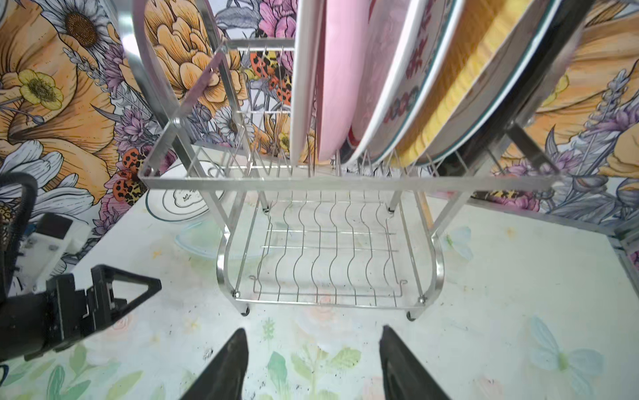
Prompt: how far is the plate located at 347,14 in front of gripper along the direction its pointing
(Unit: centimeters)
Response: Moving straight along its axis, the tool tip reaches the level of the plate located at 347,14 after 8.7 cm.

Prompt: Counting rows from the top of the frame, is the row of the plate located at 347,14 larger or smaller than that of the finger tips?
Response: The row number is smaller for the plate located at 347,14.

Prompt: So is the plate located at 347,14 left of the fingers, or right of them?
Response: The plate located at 347,14 is positioned to the gripper's right.

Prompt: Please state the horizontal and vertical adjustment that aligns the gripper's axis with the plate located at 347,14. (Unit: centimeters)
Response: To line the gripper up with the plate located at 347,14 in its own frame, it should move 1.7 cm to the right and 12.1 cm up.

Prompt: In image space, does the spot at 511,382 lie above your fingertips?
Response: No.

